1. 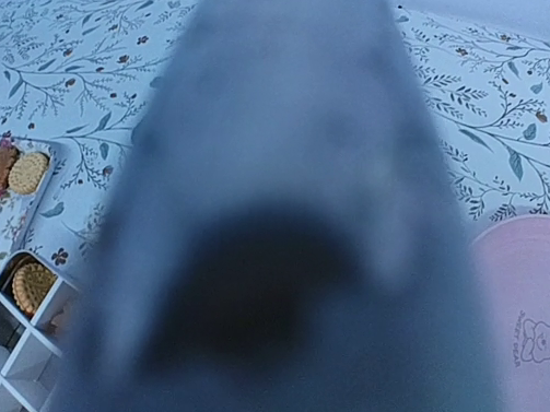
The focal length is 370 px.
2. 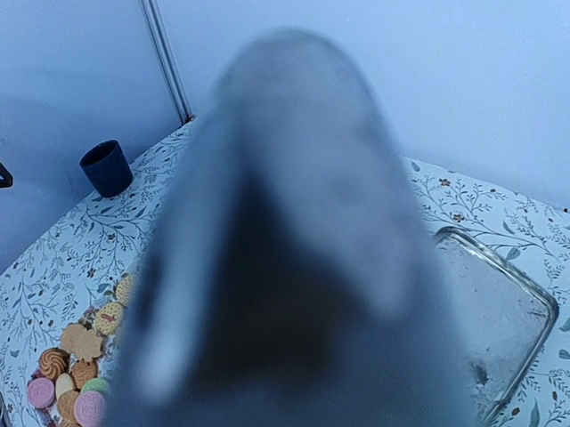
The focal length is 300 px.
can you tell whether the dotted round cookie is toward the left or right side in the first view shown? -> Left.
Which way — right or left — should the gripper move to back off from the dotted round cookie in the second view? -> Right.
